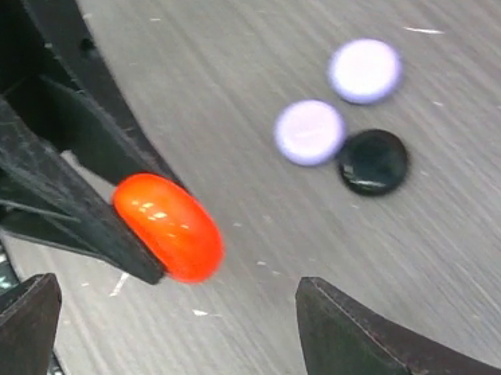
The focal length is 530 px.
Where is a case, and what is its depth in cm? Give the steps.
Pixel: (168, 225)
Opposite edges: (132, 176), (213, 273)
Size in pixels = √((213 - 132)² + (273 - 176)²) = 126 px
True size ≈ 4.7 cm
Distance from the camera = focal length × true size / size in pixels = 530 × 4.7 / 126 = 19.8 cm
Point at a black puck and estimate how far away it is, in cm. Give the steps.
Pixel: (372, 160)
Opposite edges: (336, 162), (408, 162)
Size in pixels = 408 - 336 = 72 px
True size ≈ 4.8 cm
Distance from the camera = focal length × true size / size in pixels = 530 × 4.8 / 72 = 35.3 cm
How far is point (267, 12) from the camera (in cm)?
43.5
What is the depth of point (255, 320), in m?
0.377
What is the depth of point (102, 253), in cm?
21.0
